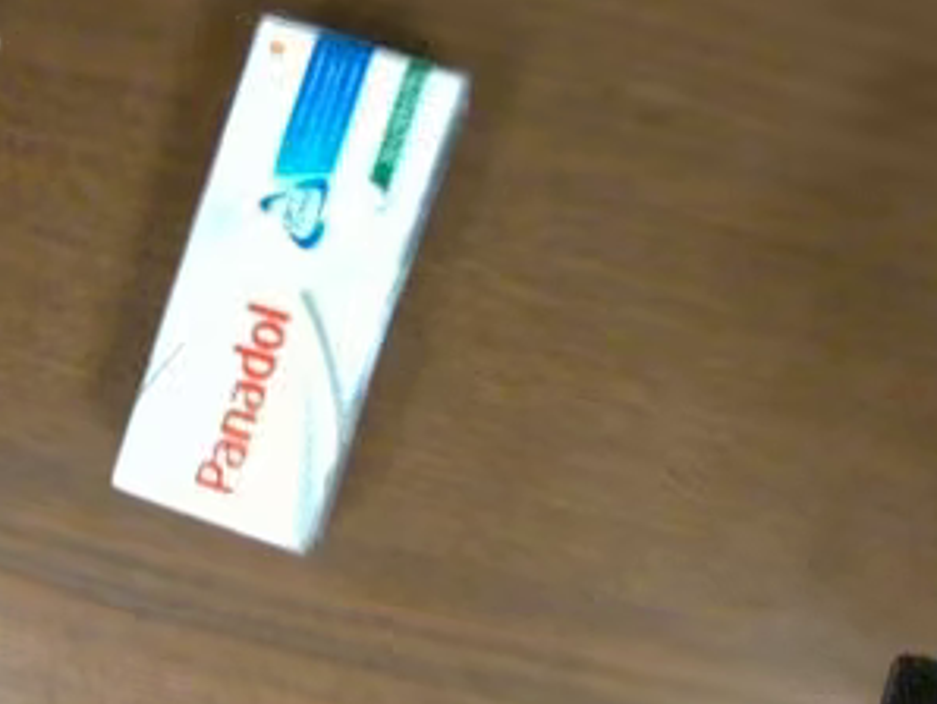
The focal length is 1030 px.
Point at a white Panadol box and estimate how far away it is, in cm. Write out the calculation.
Location: (328, 165)
Edges: (210, 520), (368, 46)
Span in the image = sqrt((368 - 210)^2 + (520 - 46)^2) = 500 px
Physical span ≈ 12.1 cm
Depth = focal length * physical span / span in the image = 1030 * 12.1 / 500 = 24.9 cm
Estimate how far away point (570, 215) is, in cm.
27.0
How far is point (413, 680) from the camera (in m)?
0.272
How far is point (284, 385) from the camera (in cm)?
24.7
